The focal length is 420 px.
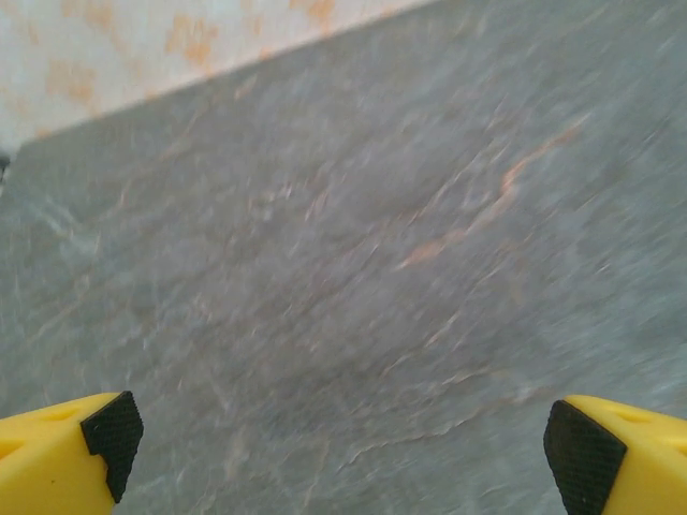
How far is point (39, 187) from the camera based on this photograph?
426 millimetres

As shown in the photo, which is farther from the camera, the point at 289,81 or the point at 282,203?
the point at 289,81

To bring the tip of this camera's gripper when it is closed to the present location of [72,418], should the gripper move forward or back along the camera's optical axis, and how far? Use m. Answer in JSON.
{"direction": "back", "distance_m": 0.017}

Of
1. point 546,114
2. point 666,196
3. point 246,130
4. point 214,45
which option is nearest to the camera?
point 666,196

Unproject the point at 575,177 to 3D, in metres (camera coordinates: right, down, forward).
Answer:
(0.157, -0.054, 0.277)

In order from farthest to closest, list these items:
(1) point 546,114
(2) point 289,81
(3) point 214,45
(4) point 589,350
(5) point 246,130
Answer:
1. (3) point 214,45
2. (2) point 289,81
3. (5) point 246,130
4. (1) point 546,114
5. (4) point 589,350

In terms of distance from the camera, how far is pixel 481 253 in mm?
263

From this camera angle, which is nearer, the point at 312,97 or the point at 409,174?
the point at 409,174

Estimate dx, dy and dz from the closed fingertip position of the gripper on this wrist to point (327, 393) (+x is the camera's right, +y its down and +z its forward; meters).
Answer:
(-0.007, 0.041, 0.143)

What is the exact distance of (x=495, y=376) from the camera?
220mm

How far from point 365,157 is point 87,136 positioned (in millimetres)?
326

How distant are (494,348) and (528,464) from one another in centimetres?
5.8

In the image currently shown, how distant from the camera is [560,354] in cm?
21.8

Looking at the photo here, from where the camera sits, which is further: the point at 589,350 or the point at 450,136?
the point at 450,136

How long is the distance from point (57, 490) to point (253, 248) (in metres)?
0.246

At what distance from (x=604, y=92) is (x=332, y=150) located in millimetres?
211

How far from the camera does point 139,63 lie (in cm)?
45.6

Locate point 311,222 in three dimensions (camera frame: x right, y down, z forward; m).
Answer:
(-0.019, -0.026, 0.310)

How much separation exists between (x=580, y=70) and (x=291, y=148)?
0.242 m

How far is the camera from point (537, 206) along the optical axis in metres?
0.272

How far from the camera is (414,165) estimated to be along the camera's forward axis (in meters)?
0.318

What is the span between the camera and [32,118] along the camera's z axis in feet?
1.583

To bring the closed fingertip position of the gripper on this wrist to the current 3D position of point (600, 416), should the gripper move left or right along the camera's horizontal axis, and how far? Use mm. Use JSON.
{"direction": "right", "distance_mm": 47}

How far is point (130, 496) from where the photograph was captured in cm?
23.0

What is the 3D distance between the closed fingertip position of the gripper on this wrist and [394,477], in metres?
0.136

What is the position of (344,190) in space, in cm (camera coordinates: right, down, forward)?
(0.4, -5.2, 32.1)

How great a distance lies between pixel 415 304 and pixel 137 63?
41.0cm
